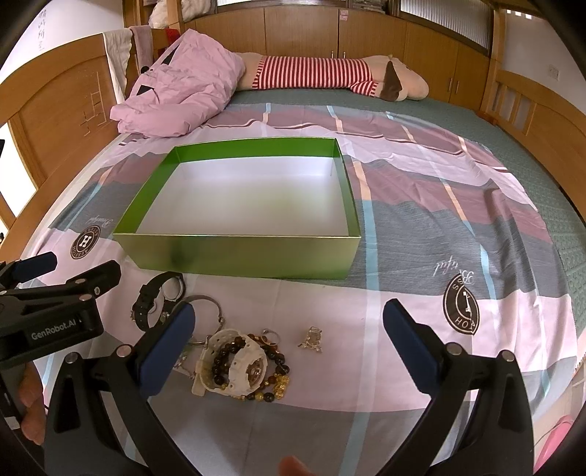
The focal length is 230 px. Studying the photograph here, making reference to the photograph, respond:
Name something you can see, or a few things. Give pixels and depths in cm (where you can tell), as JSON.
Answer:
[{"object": "small gold charm", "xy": [311, 339], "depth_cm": 20.4}, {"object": "thin metal bangle", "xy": [205, 304]}, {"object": "white watch", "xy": [242, 363], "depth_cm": 15.8}, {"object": "bead bracelet", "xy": [273, 381]}, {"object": "bed", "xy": [421, 234], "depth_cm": 28.2}]

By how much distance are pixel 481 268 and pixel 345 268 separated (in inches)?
8.69

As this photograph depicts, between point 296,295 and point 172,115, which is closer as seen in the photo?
point 296,295

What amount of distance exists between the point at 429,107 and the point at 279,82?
2.355 ft

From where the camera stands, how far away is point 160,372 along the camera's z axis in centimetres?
6.4

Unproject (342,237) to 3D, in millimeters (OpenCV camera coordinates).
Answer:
(46, -1, 193)

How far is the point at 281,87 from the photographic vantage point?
831 millimetres

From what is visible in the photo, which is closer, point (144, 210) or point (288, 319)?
point (288, 319)

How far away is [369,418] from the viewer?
14.8 cm

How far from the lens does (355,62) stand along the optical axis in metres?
0.769

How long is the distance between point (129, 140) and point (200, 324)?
737 millimetres

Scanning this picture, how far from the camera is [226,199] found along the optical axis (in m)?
0.341

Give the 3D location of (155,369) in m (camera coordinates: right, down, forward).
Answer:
(-0.049, 0.048, 0.061)

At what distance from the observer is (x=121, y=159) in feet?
1.622

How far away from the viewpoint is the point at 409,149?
0.455m

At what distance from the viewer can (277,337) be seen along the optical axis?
0.207 meters

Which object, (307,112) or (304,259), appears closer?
(304,259)

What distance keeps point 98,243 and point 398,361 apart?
46.9 centimetres
